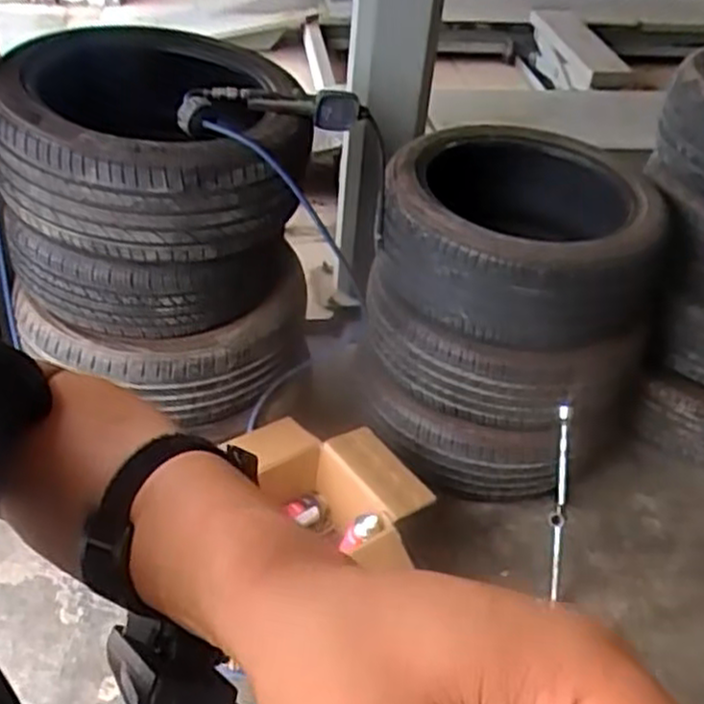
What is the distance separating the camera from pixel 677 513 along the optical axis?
1.73 m

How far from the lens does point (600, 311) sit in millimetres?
1498

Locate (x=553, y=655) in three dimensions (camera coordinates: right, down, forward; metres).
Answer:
(0.043, 0.064, 0.162)

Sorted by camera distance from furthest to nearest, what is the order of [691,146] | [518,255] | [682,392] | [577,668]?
[682,392], [691,146], [518,255], [577,668]

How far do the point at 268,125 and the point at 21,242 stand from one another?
53.3 centimetres

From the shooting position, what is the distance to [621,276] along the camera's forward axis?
58.43 inches

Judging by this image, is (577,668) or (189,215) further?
(189,215)

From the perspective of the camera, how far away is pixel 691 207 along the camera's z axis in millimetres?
1710

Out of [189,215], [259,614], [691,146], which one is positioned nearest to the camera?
[259,614]

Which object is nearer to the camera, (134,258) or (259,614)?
(259,614)

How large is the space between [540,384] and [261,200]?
67.4 centimetres

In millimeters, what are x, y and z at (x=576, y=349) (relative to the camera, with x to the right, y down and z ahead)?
(449, -6, 1530)

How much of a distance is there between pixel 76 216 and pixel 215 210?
24.7cm

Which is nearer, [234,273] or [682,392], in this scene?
[234,273]

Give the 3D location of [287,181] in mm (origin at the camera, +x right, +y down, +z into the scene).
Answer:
(-119, -315, 1390)

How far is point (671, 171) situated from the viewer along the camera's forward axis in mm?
1744

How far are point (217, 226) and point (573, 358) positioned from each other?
2.462 ft

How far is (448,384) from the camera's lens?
163.7 cm

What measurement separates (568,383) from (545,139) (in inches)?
26.20

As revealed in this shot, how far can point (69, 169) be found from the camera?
1.28 metres

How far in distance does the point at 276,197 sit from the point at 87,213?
1.102 feet

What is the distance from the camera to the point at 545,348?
1.54 meters

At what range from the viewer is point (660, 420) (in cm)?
186.6
